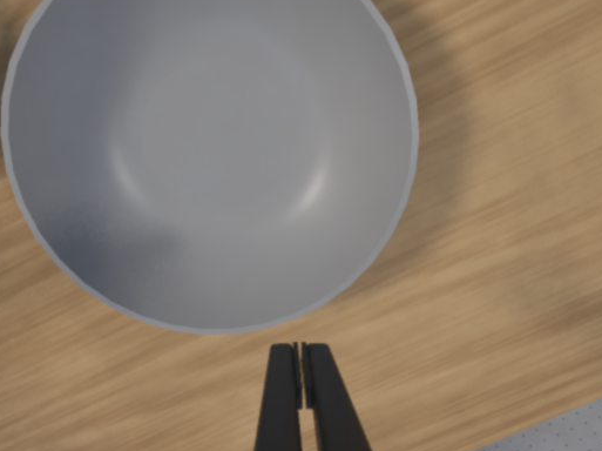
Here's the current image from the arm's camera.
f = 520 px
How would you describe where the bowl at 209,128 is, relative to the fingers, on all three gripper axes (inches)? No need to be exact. 1 inch to the left, 2 inches up and 5 inches forward.
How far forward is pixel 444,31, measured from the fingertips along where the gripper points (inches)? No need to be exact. 5 inches.
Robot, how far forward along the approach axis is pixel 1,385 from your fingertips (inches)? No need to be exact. 5 inches.
